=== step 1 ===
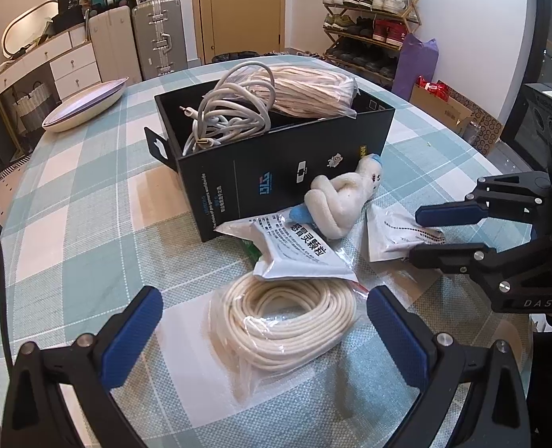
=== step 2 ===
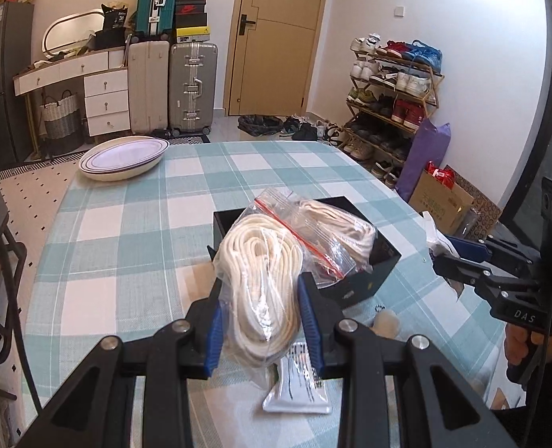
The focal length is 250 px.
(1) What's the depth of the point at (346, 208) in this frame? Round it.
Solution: The point at (346, 208) sits about 0.31 m away.
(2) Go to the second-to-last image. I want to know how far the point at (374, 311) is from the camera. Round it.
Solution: It's 0.10 m away.
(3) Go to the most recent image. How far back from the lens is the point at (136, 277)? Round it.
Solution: The camera is 0.25 m from the point at (136, 277).
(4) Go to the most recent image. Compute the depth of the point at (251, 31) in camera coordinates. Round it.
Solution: Looks like 1.72 m.
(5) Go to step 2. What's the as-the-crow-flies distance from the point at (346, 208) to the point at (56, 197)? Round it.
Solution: The distance is about 1.47 m.
